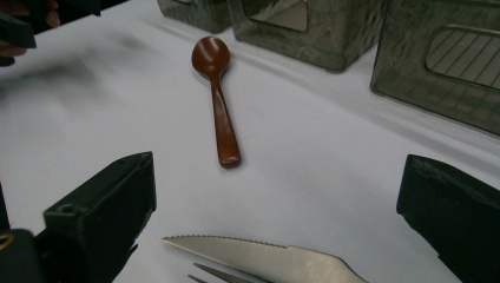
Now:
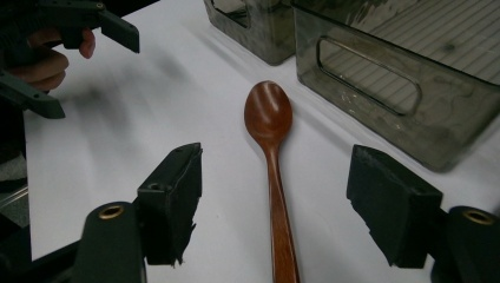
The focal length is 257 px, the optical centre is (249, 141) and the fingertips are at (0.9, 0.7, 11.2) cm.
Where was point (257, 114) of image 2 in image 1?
[202, 55]
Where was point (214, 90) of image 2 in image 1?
[168, 54]
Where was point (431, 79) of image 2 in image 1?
out of view
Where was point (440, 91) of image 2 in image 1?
out of view
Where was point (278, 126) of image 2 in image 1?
[219, 61]
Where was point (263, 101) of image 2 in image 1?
[206, 47]
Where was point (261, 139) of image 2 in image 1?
[205, 72]
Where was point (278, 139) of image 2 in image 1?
[219, 69]
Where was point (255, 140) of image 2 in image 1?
[202, 77]
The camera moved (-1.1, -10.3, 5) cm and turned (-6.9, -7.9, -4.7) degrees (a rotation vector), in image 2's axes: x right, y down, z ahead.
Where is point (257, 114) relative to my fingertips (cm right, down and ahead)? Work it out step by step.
Match in image 1: (202, 55)
Lens distortion: small
Without the rotation = (202, 55) rotated by (6.9, 7.9, 4.7) degrees = (245, 18)
Shift in y = 18 − 114 = -96 px
Pixels from centre = 18 − 141 = -123 px
Depth = (focal length × move down − pixels from centre × move ahead) ÷ shift = (257 × (-10.3) − (-123) × 5) ÷ (-96) = (-2647.1 − (-615)) ÷ (-96) = -2032.1 ÷ (-96) = 21.2 cm
Right of the camera = (x − centre x) × depth ÷ focal length = (257 − 249) × 21.2 ÷ 257 = 0.7 cm
Down from the camera = (y − centre y) × depth ÷ focal length = (114 − 141) × 21.2 ÷ 257 = -2.2 cm
Offset = (right, down, depth) − fingertips = (0.7, -2.2, 21.2) − (0.9, 0.7, 11.2) = (-0.2, -2.9, 10.0) cm
Is that point where the fingertips would close? no
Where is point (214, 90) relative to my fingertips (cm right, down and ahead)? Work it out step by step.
Match in image 1: (168, 54)
Lens distortion: small
Without the rotation = (168, 54) rotated by (6.9, 7.9, 4.7) degrees = (211, 16)
Shift in y = 16 − 90 = -74 px
Pixels from centre = 16 − 141 = -125 px
Depth = (focal length × move down − pixels from centre × move ahead) ÷ shift = (257 × (-10.3) − (-125) × 5) ÷ (-74) = (-2647.1 − (-625)) ÷ (-74) = -2022.1 ÷ (-74) = 27.3 cm
Right of the camera = (x − centre x) × depth ÷ focal length = (214 − 249) × 27.3 ÷ 257 = -3.7 cm
Down from the camera = (y − centre y) × depth ÷ focal length = (90 − 141) × 27.3 ÷ 257 = -5.4 cm
Offset = (right, down, depth) − fingertips = (-3.7, -5.4, 27.3) − (0.9, 0.7, 11.2) = (-4.6, -6.1, 16.1) cm
Is that point where the fingertips would close? no
